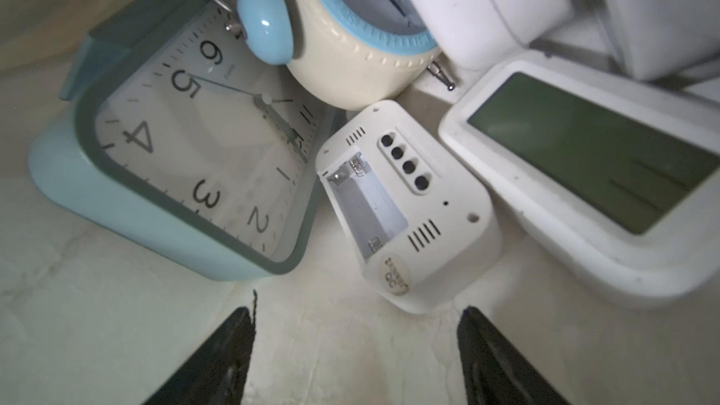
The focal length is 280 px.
Could you tell me how far to the left or right the pale blue square clock at (186, 137) is from the fingers? left by 64 millimetres
Along the approach direction, how far is the pale blue square clock at (186, 137) past the fingertips? 36 millimetres
Side of the white digital clock at (622, 166) with respect to the end effector: left or right? right
In the approach direction, what's the distance between the fingertips and the white digital clock at (622, 166)? 8 millimetres
What's the end-effector-frame vertical offset between the gripper's line and the white digital clock at (622, 166)? up by 52 millimetres
How much up or down, in end-effector terms, separates the jaws' aim from the pale blue square clock at (186, 137)? up by 49 millimetres
